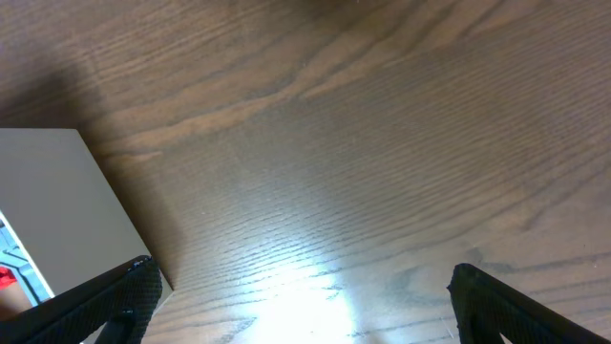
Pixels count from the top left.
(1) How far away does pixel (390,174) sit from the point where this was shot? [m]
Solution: 0.280 metres.
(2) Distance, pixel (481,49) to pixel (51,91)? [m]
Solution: 0.394 metres.
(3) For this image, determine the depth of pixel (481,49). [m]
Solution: 0.262 metres.
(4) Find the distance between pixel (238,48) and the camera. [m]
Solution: 0.276 metres.
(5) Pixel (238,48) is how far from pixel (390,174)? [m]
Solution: 0.178 metres.
